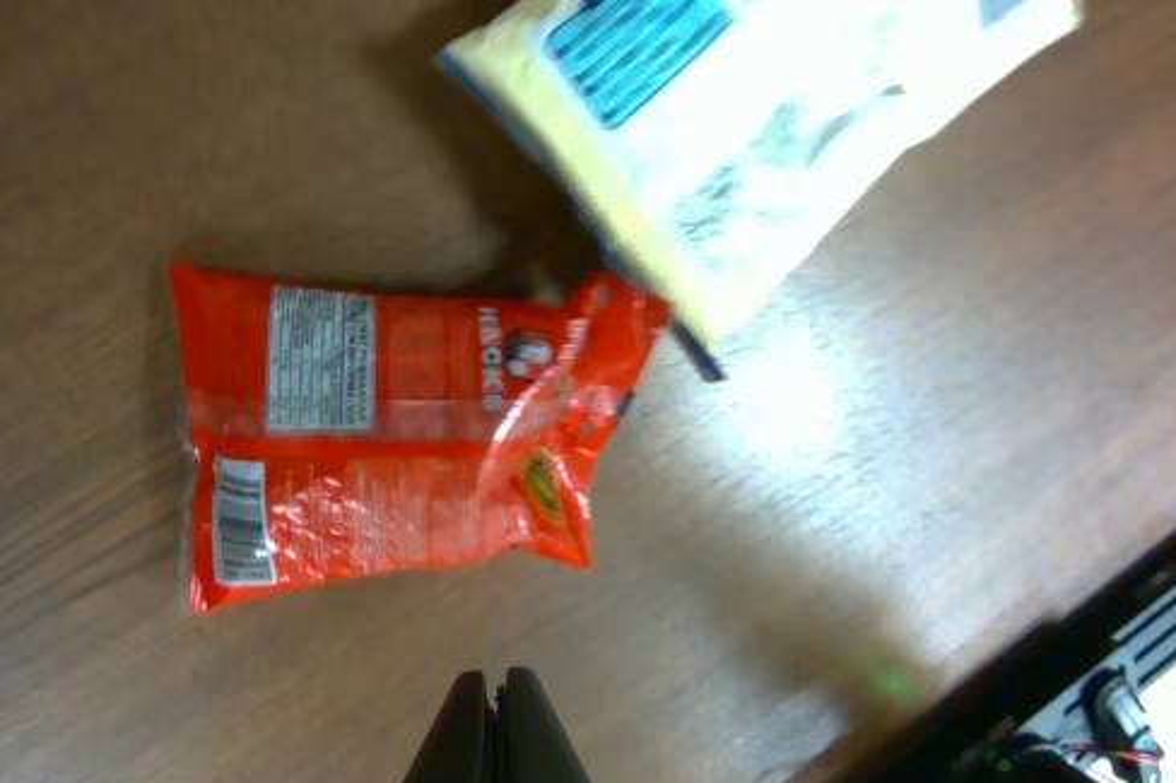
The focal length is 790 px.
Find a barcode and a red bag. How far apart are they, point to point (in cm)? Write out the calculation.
Barcode: at (247, 569), depth ~ 24.1 cm
Red bag: at (408, 413), depth ~ 23.3 cm
Offset across the image ~ 7.0 cm
Depth offset = 24.1 - 23.3 = 0.8 cm
Distance = sqrt(offset across the image**2 + depth offset**2) = sqrt(7.0**2 + 0.8**2) = 7.0 cm
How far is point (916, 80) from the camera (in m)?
0.272
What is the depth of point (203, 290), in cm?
22.9
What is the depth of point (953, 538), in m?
0.390
